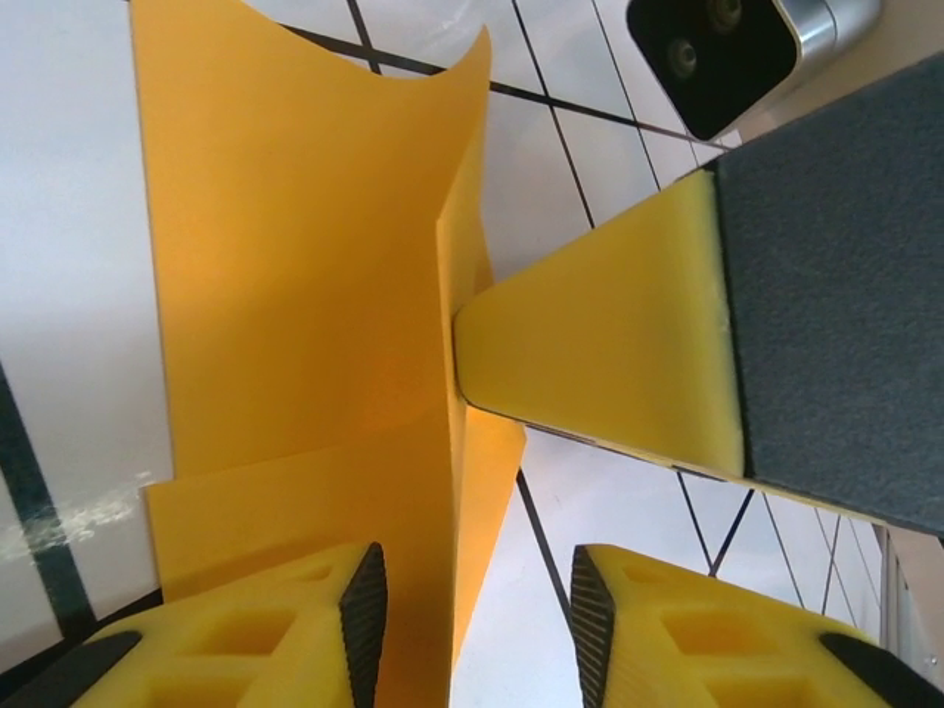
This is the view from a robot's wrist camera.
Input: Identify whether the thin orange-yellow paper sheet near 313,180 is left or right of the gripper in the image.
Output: Left.
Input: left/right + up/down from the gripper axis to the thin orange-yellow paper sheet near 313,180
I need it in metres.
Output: Left by 0.035 metres; up by 0.051 metres.
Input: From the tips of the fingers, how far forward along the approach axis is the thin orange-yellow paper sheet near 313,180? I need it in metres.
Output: Around 0.060 metres.
